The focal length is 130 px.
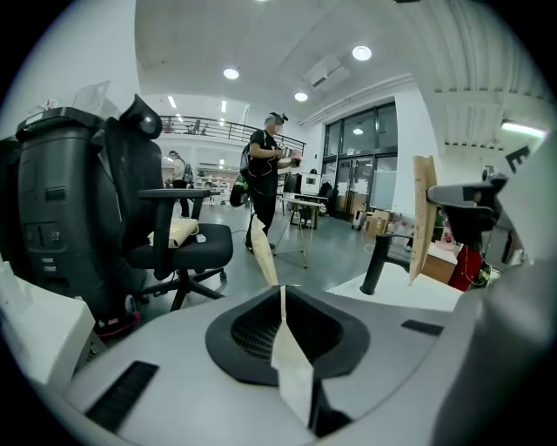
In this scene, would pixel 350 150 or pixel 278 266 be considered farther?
pixel 350 150

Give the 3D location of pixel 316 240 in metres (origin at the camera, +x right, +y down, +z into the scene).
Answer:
(0.637, 0.318, 2.216)

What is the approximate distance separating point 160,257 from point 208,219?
8.658ft

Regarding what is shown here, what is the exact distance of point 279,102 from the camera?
4317 millimetres

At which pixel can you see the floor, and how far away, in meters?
[339,257], 1.646 meters

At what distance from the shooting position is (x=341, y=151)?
14.934 feet

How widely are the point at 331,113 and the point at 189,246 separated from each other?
6284mm

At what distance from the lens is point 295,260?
1485mm

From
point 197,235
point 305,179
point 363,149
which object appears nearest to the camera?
point 197,235

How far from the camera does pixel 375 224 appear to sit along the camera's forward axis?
2955 millimetres

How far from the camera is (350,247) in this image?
6.562 ft

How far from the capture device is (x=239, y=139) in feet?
14.995

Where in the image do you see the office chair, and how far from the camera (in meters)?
(187, 243), 0.534 meters

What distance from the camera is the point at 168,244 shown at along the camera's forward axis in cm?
37.9

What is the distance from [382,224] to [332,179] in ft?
9.423

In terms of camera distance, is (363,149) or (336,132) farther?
(336,132)

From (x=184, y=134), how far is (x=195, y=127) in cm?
58.6

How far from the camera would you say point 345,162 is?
14.786 ft

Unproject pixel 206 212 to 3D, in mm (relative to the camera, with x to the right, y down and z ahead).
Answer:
(-2084, -298, 3495)
